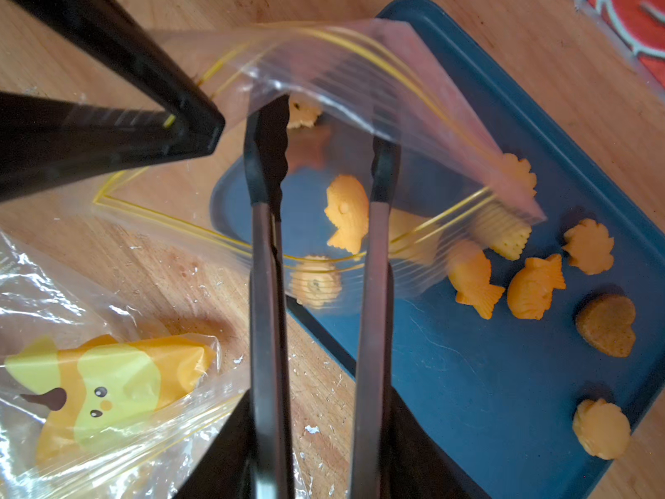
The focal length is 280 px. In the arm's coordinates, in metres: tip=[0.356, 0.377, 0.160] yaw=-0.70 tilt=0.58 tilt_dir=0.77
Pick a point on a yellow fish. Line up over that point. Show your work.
Yellow fish: at (533, 285)
Going straight down, the gripper lands at: (312, 329)
Gap right in the picture ≈ 0.178 m
Gap up in the picture ≈ 0.036 m
Picture right, in the arm's axes = (cos(yaw), sin(yaw)) = (cos(-0.70), sin(-0.70)) = (0.765, -0.644)
Picture up, in the arm's axes = (-sin(yaw), cos(yaw)) = (0.644, 0.765)
Move = gap right × picture right + gap up × picture up = 0.178 × (0.765, -0.644) + 0.036 × (0.644, 0.765) = (0.159, -0.087) m
Goal = tip + move = (0.356, 0.377) + (0.159, -0.087) = (0.515, 0.290) m
Length of the move = √(0.159² + (-0.087)²) = 0.181 m
Lined up already (within 0.02 m)? 0.181 ≥ 0.02, so no
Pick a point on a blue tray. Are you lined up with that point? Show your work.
Blue tray: at (491, 381)
Going straight down, the gripper lands at: (312, 329)
Gap right in the picture ≈ 0.153 m
Gap up in the picture ≈ -0.041 m
Picture right, in the arm's axes = (cos(yaw), sin(yaw)) = (cos(-0.70), sin(-0.70)) = (0.765, -0.644)
Picture up, in the arm's axes = (-sin(yaw), cos(yaw)) = (0.644, 0.765)
Move = gap right × picture right + gap up × picture up = 0.153 × (0.765, -0.644) + (-0.041) × (0.644, 0.765) = (0.091, -0.130) m
Goal = tip + move = (0.356, 0.377) + (0.091, -0.130) = (0.447, 0.247) m
Length of the move = √(0.091² + (-0.130)²) = 0.159 m
Lined up (within 0.02 m)? 0.159 ≥ 0.02, so no
